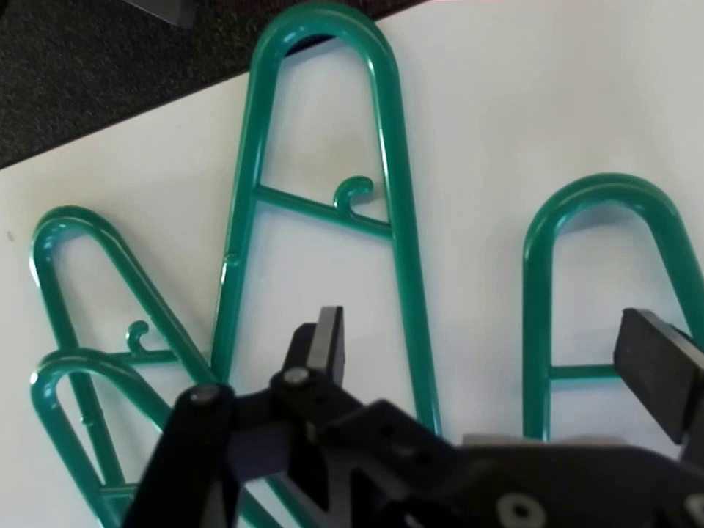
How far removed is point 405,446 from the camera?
0.09 metres

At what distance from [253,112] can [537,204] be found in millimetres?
94

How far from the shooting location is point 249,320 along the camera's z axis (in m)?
0.19

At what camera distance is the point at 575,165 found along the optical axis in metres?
0.15

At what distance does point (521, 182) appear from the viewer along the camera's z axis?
15.3cm

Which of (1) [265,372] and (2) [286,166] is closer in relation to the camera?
(2) [286,166]

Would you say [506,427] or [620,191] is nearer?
[620,191]

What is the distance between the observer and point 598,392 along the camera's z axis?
0.17m

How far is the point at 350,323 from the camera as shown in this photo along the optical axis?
0.18 metres

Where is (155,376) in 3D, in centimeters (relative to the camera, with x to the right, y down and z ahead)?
(-7.8, 4.5, 20.5)

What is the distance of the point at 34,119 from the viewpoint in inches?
41.06

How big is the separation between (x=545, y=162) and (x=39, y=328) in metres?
0.21

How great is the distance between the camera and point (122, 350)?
0.21 m

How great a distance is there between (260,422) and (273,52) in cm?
10.6

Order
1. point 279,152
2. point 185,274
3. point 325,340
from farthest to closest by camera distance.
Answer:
1. point 185,274
2. point 279,152
3. point 325,340

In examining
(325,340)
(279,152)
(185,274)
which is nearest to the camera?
(325,340)

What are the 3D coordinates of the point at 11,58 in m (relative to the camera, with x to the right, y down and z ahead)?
(-0.658, -0.399, 1.011)

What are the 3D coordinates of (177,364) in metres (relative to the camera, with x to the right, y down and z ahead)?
(-0.068, 0.039, 0.201)

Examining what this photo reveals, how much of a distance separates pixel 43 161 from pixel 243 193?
81mm

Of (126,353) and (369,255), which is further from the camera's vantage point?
(126,353)

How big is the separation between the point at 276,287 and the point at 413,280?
5.1 centimetres

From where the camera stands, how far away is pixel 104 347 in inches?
8.28

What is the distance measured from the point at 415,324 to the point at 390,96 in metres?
0.07
